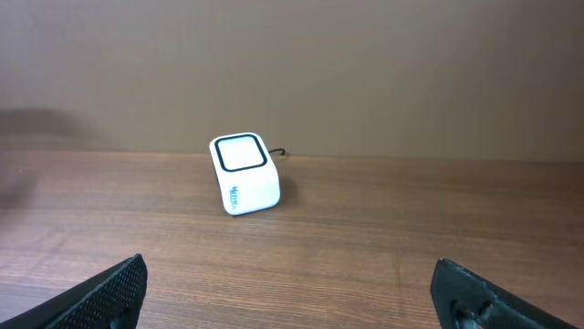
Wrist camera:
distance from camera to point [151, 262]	0.37 m
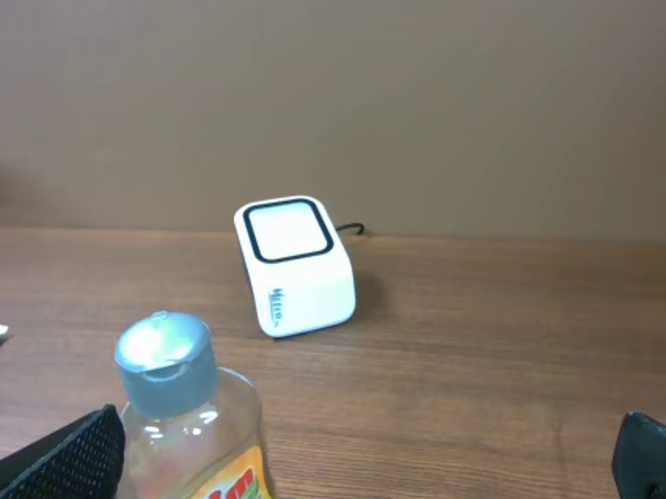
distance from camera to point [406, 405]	0.37 m
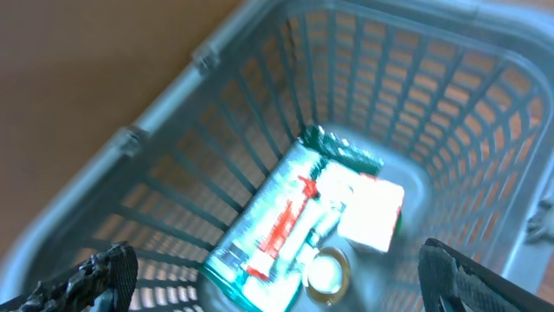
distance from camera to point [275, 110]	0.39 m
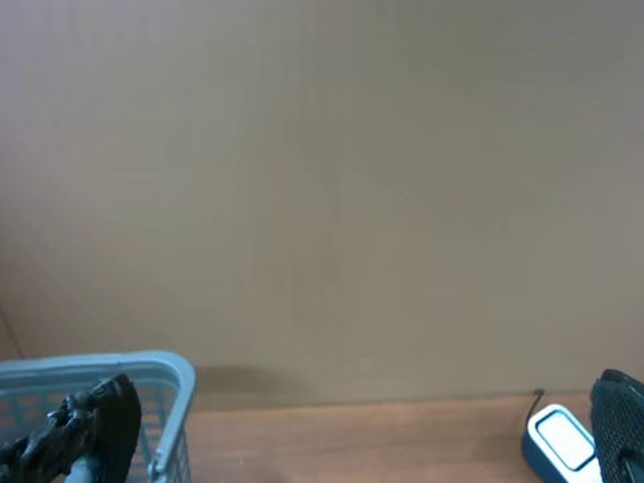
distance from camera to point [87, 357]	0.57 m
